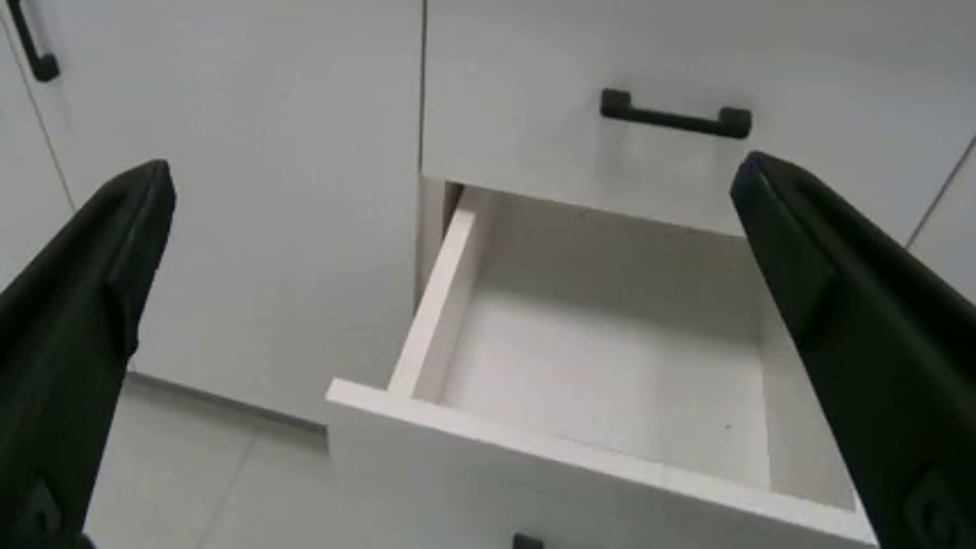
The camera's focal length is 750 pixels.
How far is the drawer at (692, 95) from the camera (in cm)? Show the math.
Actual span ≈ 37.1 cm
Edge pixels: (426, 63), (974, 129)
Span in the image = √((974 - 426)² + (129 - 63)²) = 552 px
Depth = focal length · actual span / span in the image = 750 · 37.1 / 552 = 50.4 cm
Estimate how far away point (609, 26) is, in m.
0.510
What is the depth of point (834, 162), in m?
0.530
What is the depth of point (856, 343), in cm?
10.0
